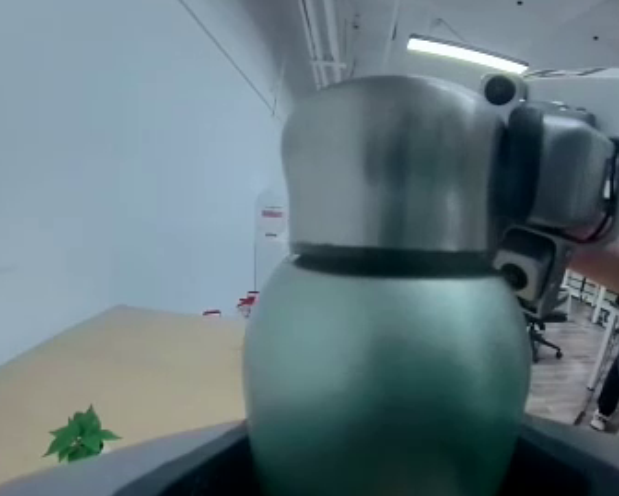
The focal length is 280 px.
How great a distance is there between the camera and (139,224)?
134.4cm

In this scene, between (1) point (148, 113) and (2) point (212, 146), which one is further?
(2) point (212, 146)

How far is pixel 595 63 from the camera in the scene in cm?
243.9

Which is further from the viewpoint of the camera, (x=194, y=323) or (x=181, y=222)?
(x=181, y=222)

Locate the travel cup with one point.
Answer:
[387, 415]

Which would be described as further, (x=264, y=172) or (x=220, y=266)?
(x=264, y=172)

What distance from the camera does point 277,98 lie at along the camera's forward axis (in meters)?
3.349

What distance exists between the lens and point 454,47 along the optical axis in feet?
7.776

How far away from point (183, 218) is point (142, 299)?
0.579m

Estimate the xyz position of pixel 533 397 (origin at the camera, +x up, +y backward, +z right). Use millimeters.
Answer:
(-1220, -1591, 1782)

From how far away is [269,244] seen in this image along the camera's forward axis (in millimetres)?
3077

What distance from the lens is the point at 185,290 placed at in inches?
68.86

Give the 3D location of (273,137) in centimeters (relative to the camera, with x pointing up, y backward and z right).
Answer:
(134.7, -339.4, -46.5)

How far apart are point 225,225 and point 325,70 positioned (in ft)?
8.498

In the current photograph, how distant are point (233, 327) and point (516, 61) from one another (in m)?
3.626

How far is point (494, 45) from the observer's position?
3194 mm

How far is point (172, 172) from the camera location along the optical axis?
159.5 cm

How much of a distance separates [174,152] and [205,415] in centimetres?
150.0
